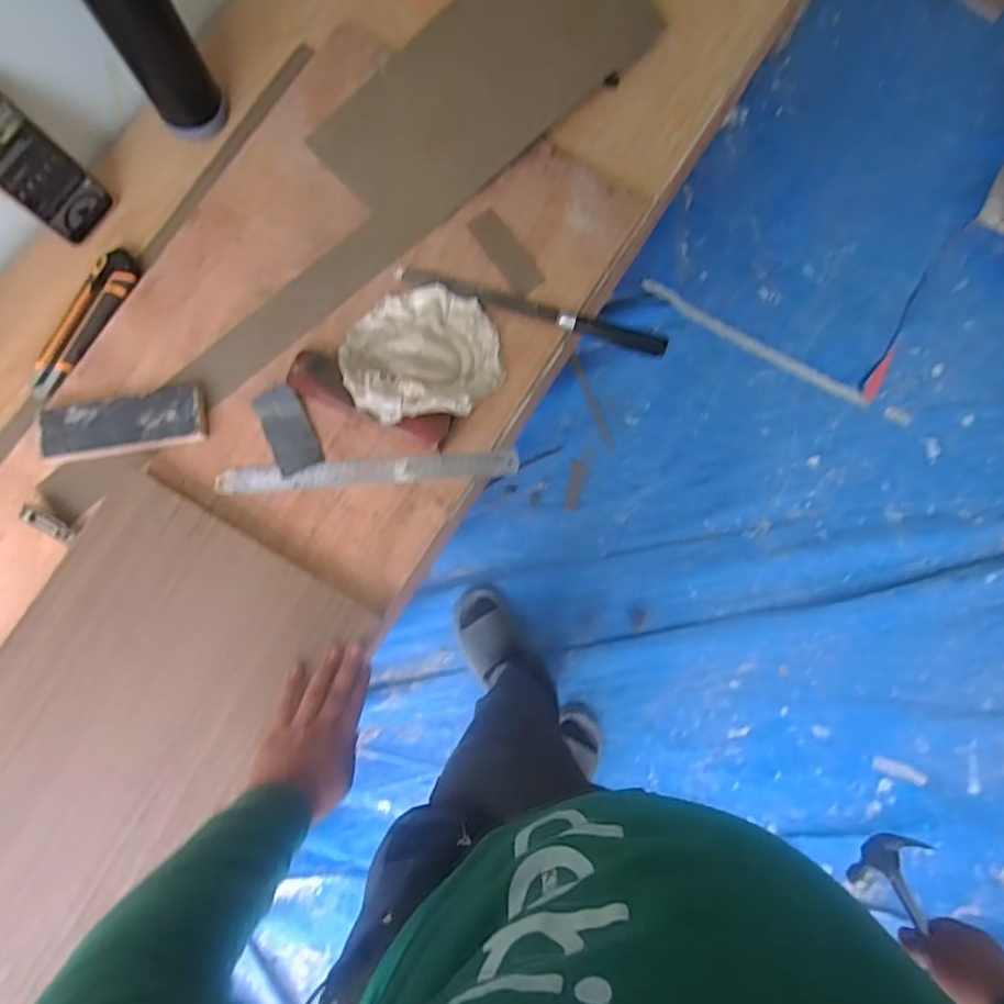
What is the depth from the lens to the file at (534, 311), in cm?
72.7
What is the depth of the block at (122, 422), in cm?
69.1
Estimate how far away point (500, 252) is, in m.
0.748
